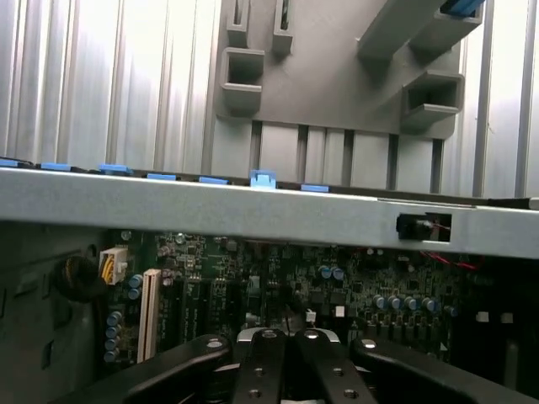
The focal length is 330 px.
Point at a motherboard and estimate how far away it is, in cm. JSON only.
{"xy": [217, 285], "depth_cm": 25.8}
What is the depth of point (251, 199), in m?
0.110
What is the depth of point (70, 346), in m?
0.218
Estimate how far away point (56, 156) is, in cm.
27.0
